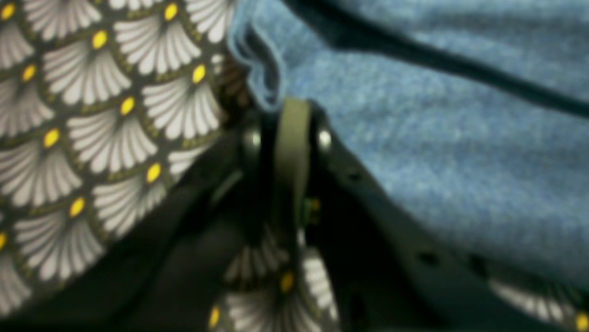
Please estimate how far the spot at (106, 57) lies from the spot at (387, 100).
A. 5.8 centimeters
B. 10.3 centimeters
B. 10.3 centimeters
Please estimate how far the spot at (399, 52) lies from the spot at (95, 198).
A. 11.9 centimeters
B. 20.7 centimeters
A. 11.9 centimeters
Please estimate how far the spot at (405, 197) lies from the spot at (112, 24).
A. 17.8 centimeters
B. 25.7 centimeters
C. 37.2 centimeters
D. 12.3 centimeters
D. 12.3 centimeters
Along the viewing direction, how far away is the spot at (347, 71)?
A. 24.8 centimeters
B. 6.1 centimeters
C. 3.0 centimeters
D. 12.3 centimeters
D. 12.3 centimeters
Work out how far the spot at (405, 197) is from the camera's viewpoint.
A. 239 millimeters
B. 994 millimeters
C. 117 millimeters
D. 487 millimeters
C. 117 millimeters
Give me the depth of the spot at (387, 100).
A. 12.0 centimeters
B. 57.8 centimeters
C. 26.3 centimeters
A. 12.0 centimeters
